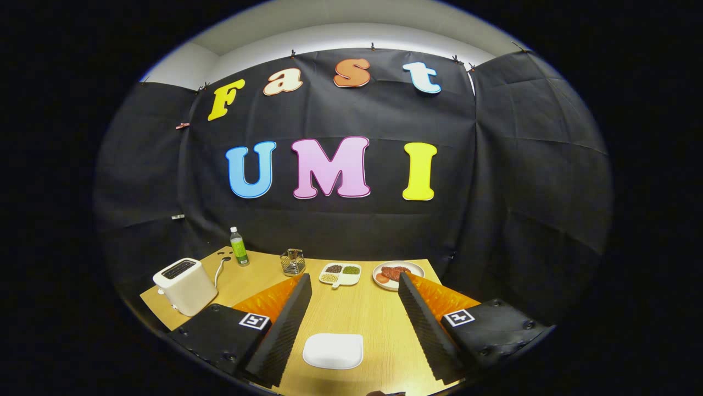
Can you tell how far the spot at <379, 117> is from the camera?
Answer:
29.8 inches.
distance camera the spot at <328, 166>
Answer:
31.2 inches.
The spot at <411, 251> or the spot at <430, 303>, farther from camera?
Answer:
The spot at <411, 251>.
